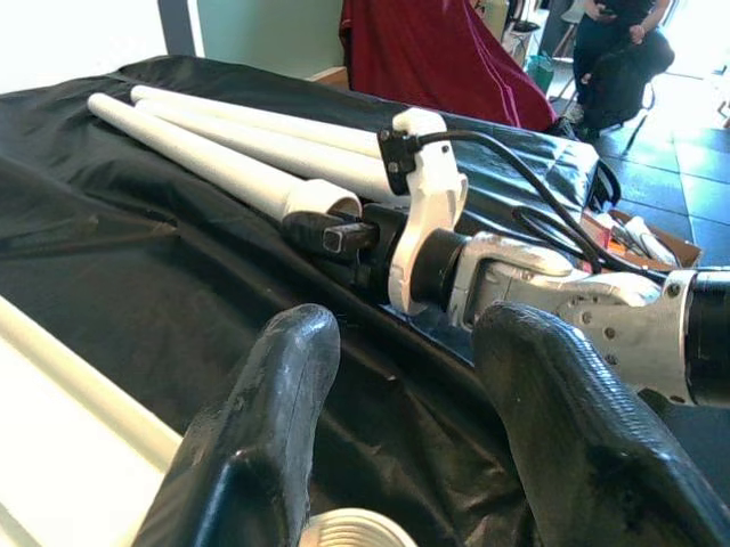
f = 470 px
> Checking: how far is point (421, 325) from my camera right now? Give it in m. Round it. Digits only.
0.30
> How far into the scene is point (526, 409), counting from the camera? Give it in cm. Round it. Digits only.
8
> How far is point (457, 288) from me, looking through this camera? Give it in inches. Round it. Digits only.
10
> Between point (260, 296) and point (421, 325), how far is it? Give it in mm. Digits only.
116
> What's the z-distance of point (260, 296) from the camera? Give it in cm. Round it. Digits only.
33
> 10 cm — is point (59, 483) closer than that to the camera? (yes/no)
No.
